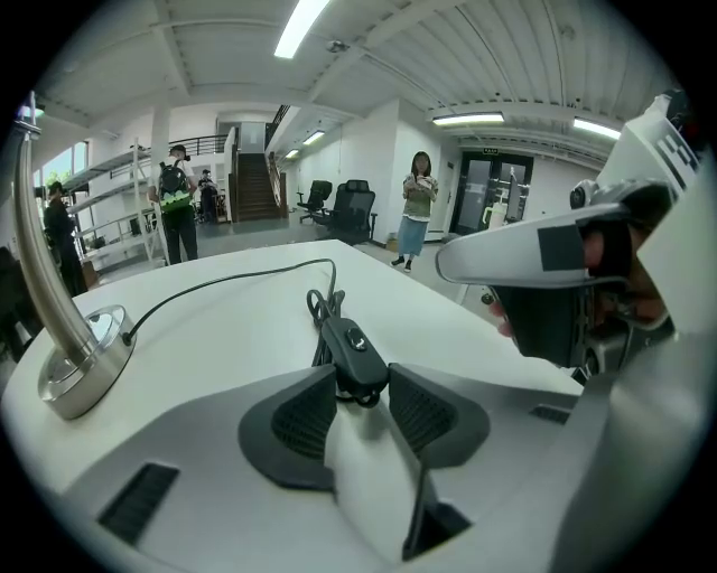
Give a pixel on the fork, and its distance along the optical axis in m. I can't see the fork here.
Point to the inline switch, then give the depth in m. (355, 346), 0.10 meters
